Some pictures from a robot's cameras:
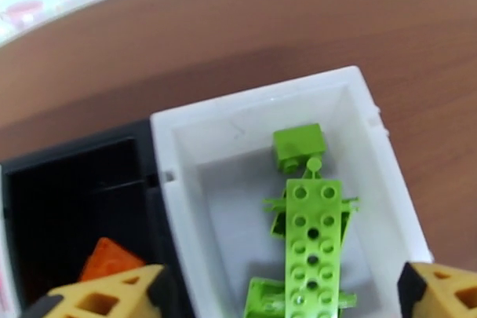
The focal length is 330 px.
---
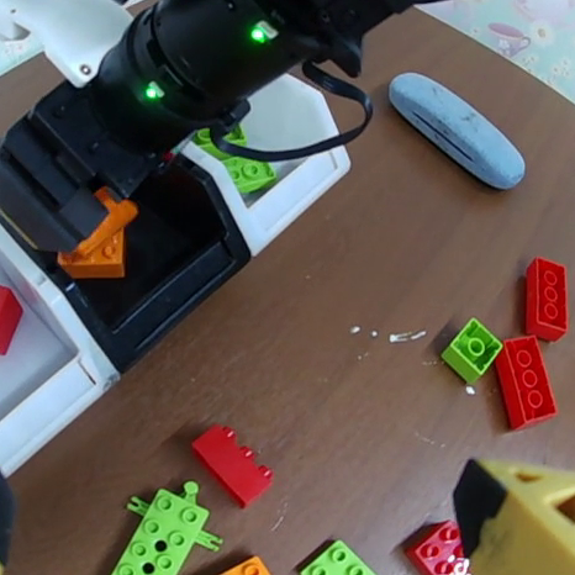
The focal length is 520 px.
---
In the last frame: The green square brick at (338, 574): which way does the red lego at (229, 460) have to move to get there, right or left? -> right
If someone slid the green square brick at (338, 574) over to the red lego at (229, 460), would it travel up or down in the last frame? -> up
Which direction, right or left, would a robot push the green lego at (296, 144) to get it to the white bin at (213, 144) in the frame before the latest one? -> left
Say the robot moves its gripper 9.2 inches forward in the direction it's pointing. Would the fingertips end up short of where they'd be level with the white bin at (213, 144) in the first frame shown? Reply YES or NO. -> NO
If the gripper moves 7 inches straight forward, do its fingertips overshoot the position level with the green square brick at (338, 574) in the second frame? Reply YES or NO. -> YES
